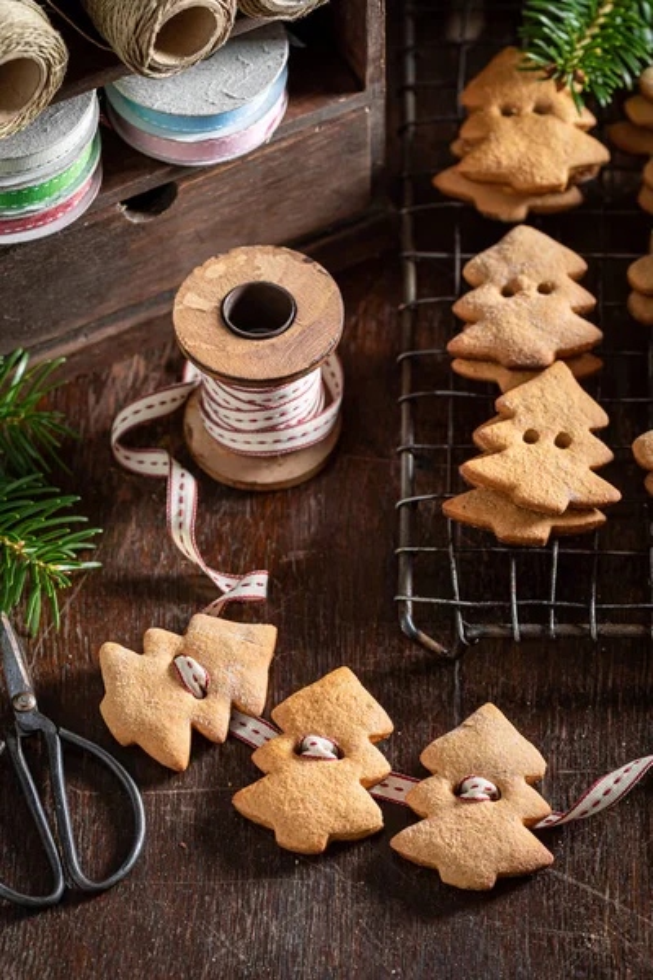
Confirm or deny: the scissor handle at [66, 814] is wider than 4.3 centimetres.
no
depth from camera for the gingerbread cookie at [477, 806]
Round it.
~77 centimetres
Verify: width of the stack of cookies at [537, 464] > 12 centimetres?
no
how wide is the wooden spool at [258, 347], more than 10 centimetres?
no
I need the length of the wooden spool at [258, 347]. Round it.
~8 centimetres
